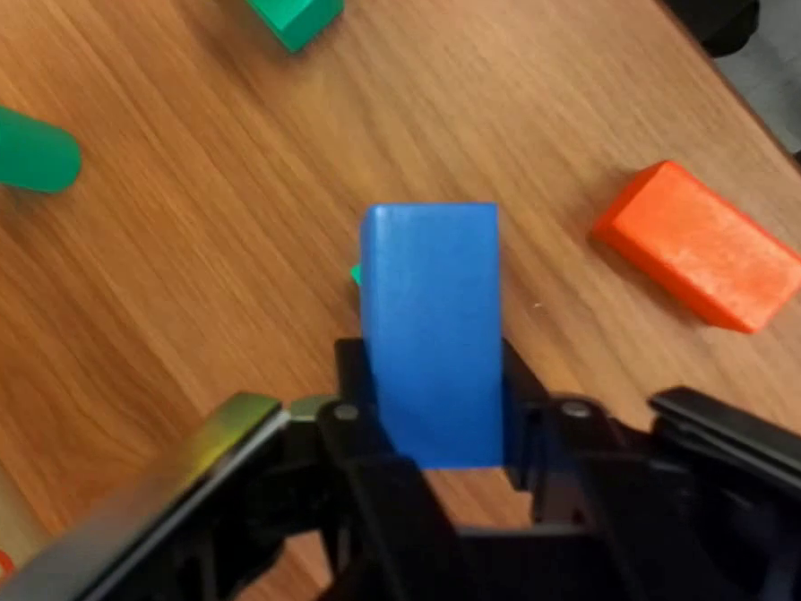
Estimate the distance between the camera and the orange block at (x=709, y=249).
Answer: approximately 22.0cm
Next: overall length of the blue block at (x=434, y=300).
Answer: approximately 6.3cm
width of the blue block at (x=434, y=300)?
Answer: approximately 3.2cm
How far away from the viewer does the blue block at (x=434, y=300) sit?
Answer: approximately 15.5cm
